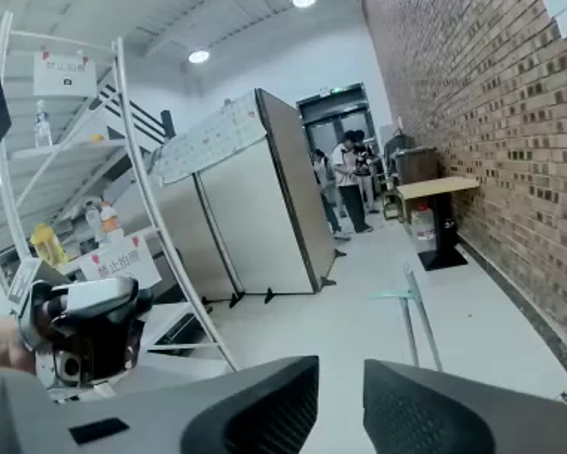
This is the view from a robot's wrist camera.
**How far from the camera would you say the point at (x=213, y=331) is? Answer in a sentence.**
The z-distance from the camera to the point at (x=213, y=331) is 115.3 centimeters.

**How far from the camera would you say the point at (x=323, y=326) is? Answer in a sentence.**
The z-distance from the camera to the point at (x=323, y=326) is 151.2 centimeters.

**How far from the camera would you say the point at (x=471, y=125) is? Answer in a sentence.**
The z-distance from the camera to the point at (x=471, y=125) is 120.6 centimeters.

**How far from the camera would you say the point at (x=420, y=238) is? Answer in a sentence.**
The z-distance from the camera to the point at (x=420, y=238) is 201.3 centimeters.

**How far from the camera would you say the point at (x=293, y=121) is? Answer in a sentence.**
The z-distance from the camera to the point at (x=293, y=121) is 225.2 centimeters.

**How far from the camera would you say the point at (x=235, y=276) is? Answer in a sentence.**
The z-distance from the camera to the point at (x=235, y=276) is 246.7 centimeters.

